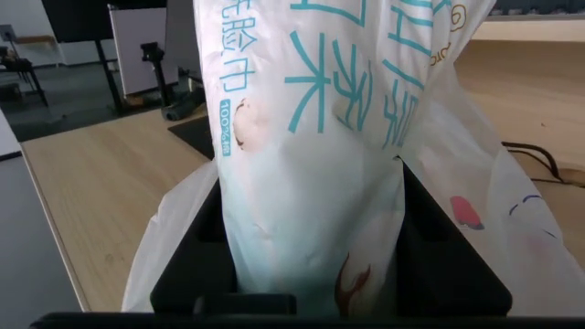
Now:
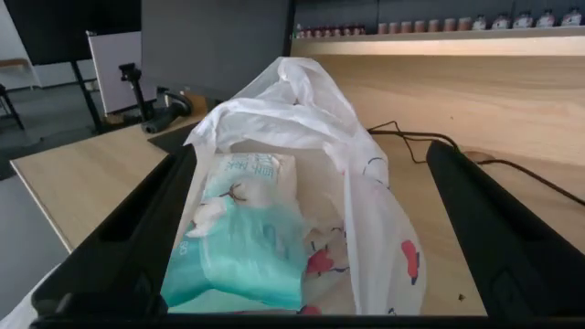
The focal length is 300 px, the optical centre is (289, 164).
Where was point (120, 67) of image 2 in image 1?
[141, 46]
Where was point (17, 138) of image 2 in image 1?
[41, 114]
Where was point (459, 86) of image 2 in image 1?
[566, 85]
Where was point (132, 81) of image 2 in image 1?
[154, 62]
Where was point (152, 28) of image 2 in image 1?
[179, 0]
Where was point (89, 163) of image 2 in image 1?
[101, 151]
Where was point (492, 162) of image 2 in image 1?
out of view
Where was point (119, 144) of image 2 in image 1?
[136, 131]
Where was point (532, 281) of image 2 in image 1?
on the gripper
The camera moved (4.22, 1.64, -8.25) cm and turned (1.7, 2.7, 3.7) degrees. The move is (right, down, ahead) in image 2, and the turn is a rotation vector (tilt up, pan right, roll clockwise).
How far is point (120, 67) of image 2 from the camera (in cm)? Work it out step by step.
Same point in image 1: (141, 46)
Lens distortion: small
With the camera's turn undone = (141, 46) rotated by (-1.7, -2.7, -3.7) degrees = (118, 64)
Disparity in y = 64 − 67 = -3 px, too small to triangulate
Depth ≈ 94.0 cm
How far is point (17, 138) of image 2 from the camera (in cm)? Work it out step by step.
Same point in image 1: (41, 114)
Lens distortion: small
With the camera's turn undone = (41, 114) rotated by (-1.7, -2.7, -3.7) degrees = (15, 138)
Disparity in x = 15 − 17 = -2 px, too small to triangulate
Depth ≈ 291.5 cm
